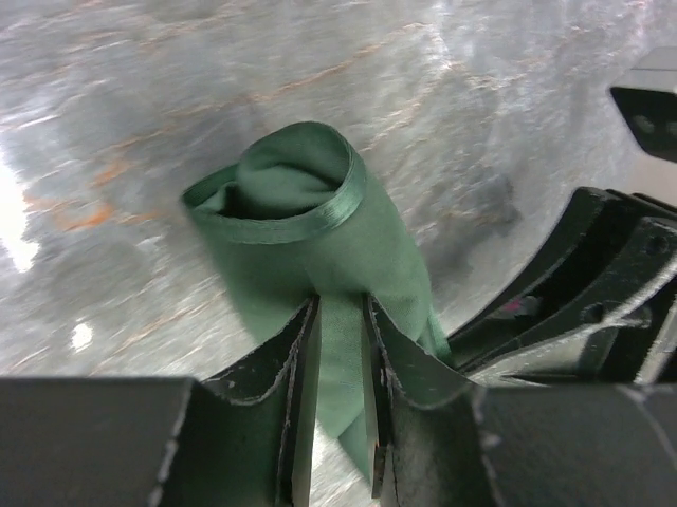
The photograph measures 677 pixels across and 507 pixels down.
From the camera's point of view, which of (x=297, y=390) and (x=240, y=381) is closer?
(x=240, y=381)

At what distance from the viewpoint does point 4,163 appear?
0.12 m

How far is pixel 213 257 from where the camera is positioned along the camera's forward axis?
0.16 meters

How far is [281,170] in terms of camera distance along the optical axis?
0.14 m

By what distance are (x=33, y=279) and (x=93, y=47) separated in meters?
0.08

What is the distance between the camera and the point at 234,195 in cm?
14.6

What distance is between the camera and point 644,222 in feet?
0.52

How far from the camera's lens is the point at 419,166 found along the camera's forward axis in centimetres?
19.7

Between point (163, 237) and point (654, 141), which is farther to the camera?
point (654, 141)

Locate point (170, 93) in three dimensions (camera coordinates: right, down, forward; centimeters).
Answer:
(-5.8, -5.4, 13.7)

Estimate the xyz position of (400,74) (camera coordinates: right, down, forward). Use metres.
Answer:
(0.024, -0.076, 0.174)

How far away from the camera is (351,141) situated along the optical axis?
175 millimetres

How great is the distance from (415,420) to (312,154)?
103 millimetres

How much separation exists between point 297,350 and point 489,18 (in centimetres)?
17.1

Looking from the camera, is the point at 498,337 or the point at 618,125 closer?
the point at 498,337

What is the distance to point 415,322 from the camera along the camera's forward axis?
0.17m

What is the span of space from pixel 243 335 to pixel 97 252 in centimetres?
7.0
